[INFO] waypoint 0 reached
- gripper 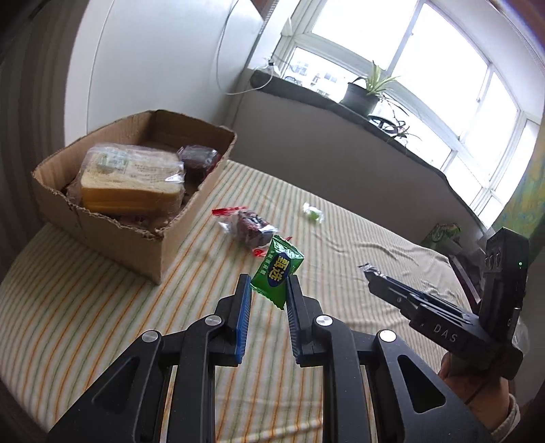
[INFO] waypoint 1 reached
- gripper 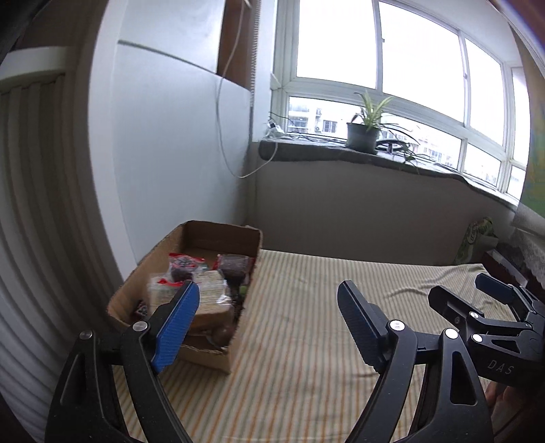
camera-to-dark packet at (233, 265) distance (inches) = 12.6
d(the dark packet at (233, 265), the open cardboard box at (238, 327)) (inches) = 5.1
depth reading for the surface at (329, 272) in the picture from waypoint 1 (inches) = 14.7
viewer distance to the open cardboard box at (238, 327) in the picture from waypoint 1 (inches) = 8.0
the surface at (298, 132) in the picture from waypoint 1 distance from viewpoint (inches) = 51.2
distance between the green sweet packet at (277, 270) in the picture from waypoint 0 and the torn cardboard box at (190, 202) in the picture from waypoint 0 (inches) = 3.4
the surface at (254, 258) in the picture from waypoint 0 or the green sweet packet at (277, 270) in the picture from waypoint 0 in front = green sweet packet at (277, 270) in the picture from waypoint 0
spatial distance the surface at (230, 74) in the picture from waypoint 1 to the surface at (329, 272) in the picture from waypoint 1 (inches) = 28.5
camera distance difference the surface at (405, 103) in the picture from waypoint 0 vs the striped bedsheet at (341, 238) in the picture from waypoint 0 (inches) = 30.3
